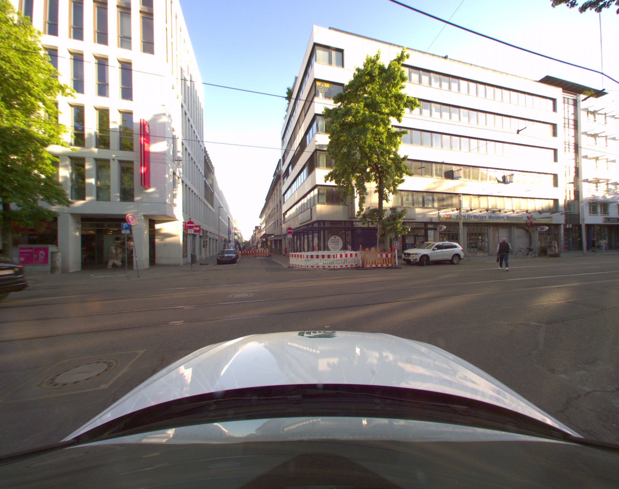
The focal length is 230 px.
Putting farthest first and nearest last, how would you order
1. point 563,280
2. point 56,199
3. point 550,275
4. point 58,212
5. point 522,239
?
point 522,239, point 58,212, point 56,199, point 550,275, point 563,280

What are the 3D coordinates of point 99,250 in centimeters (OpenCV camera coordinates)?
(-1701, 56, 1839)

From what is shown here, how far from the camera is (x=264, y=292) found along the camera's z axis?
772cm

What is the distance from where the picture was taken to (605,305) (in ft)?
17.9

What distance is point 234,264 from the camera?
72.2 ft

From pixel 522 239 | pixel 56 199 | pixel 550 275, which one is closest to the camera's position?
pixel 550 275

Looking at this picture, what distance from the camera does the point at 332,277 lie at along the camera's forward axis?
36.9 feet

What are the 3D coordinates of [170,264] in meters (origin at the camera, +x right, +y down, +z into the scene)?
(-12.08, 1.75, 19.55)

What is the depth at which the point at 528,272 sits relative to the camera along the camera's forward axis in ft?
36.4

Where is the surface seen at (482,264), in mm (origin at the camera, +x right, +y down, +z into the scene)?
(12014, 1491, 16454)

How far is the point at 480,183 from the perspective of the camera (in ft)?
82.0

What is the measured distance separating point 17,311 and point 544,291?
1454 cm

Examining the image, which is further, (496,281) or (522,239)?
(522,239)

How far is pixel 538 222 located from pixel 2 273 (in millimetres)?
41967

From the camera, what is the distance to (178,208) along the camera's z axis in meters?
20.0

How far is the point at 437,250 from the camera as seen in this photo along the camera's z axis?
17310mm

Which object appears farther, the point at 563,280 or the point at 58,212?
the point at 58,212

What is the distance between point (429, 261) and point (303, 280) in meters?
11.4

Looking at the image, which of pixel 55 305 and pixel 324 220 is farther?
pixel 324 220

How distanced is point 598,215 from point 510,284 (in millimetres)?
38749

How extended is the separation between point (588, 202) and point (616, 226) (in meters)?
10.1

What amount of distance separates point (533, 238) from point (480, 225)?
8248mm

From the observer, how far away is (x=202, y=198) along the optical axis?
109 ft
